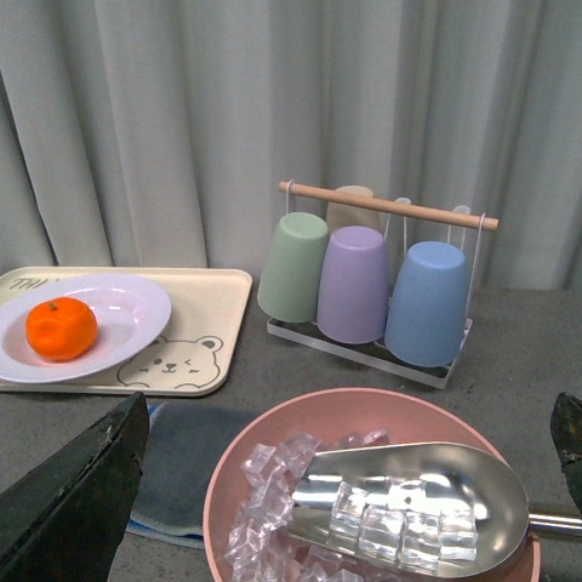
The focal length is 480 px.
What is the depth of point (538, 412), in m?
0.491
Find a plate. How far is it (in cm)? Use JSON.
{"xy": [131, 306], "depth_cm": 65.1}
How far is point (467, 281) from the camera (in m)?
0.453
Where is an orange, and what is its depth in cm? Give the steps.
Position in the image: (61, 326)
Opposite edges: (51, 299), (71, 358)
Size in pixels = sqrt((71 - 51)^2 + (358 - 299)^2) = 62 px
Physical size ≈ 7.1 cm
Distance = focal length * physical size / size in pixels = 480 * 7.1 / 62 = 55.0 cm
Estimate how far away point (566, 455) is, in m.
0.095
